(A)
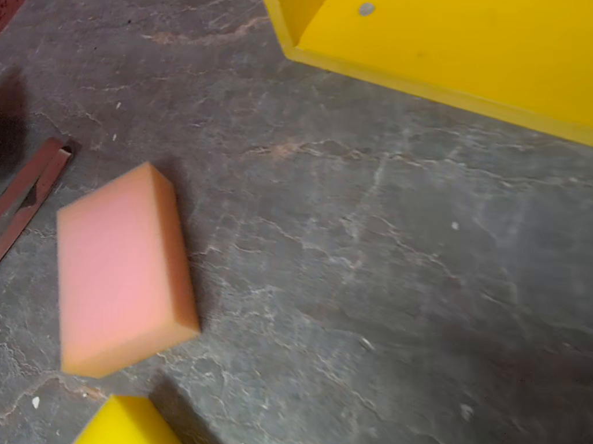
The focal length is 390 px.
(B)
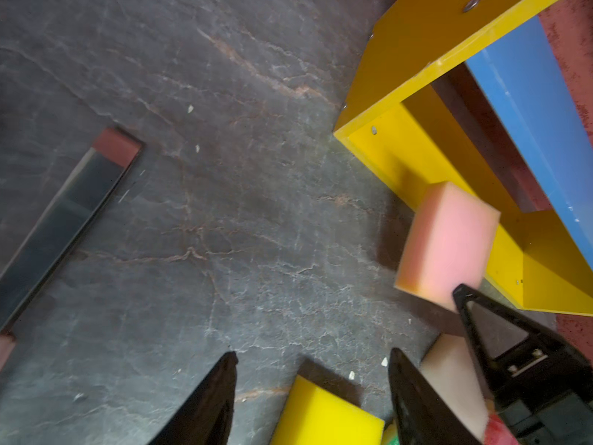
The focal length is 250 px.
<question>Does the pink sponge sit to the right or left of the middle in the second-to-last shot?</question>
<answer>left</answer>
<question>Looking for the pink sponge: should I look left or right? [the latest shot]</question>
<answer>right</answer>
